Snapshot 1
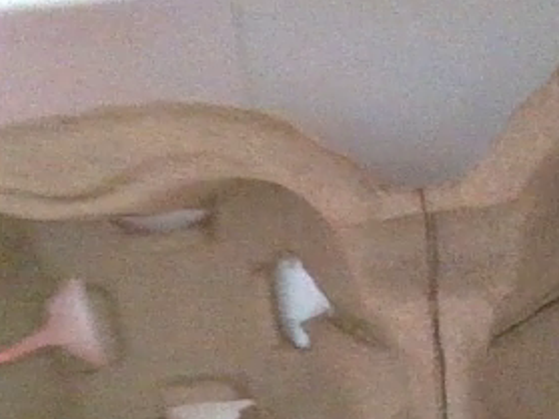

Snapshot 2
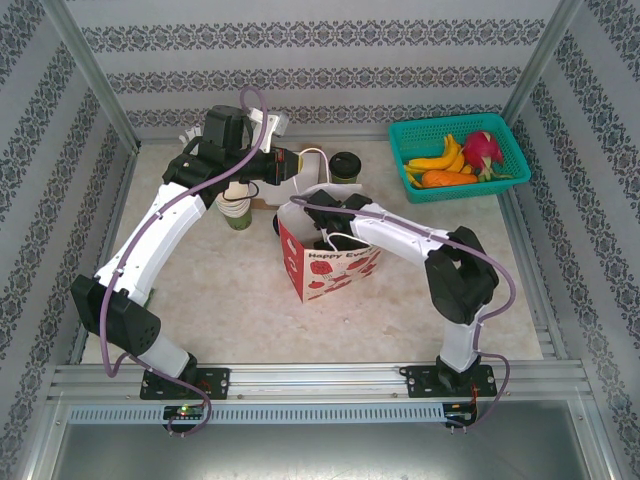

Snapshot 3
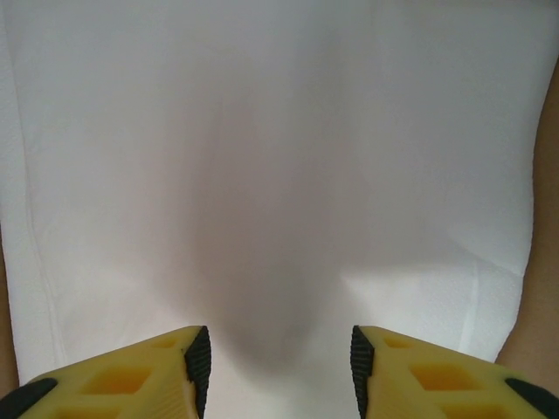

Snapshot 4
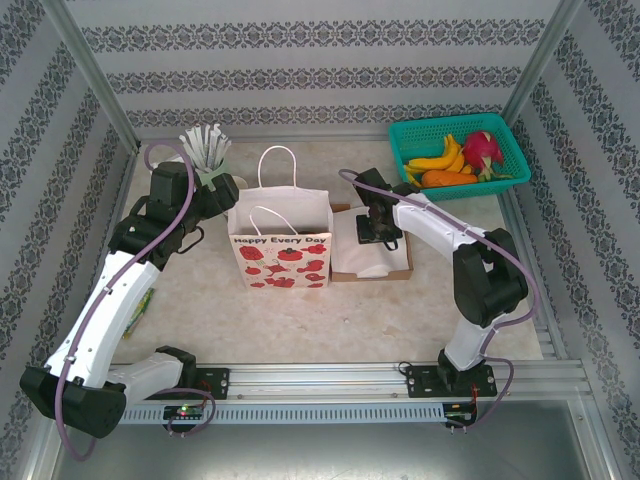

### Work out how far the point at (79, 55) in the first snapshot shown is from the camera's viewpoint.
Approximately 16.8cm.

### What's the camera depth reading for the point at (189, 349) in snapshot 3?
Approximately 7.7cm.

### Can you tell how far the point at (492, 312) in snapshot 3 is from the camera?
Estimated at 13.1cm.

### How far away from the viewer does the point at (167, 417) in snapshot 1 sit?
About 18.2cm from the camera.

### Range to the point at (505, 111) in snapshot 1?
Maybe 15.3cm.

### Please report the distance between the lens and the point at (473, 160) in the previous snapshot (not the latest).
Estimated at 12.1cm.

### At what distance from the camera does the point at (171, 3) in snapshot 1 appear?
I'd estimate 16.1cm.

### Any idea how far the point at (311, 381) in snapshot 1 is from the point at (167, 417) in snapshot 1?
Estimated: 3.5cm.

